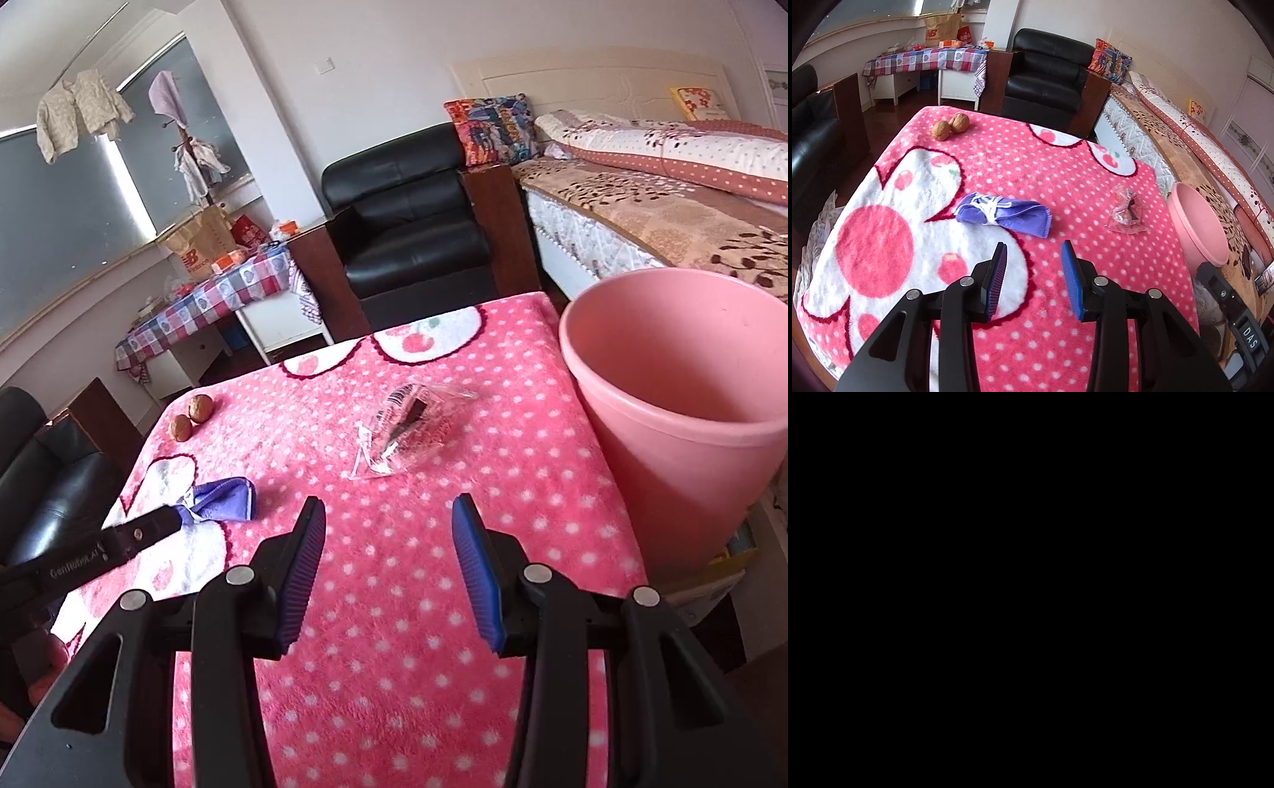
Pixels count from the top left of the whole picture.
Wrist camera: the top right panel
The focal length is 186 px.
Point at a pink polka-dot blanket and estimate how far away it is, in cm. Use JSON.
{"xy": [1063, 301], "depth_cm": 15.9}
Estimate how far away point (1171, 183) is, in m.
0.55
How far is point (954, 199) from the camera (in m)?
0.20
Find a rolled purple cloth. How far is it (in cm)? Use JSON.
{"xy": [1004, 212], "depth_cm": 18.3}
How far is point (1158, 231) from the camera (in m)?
0.25
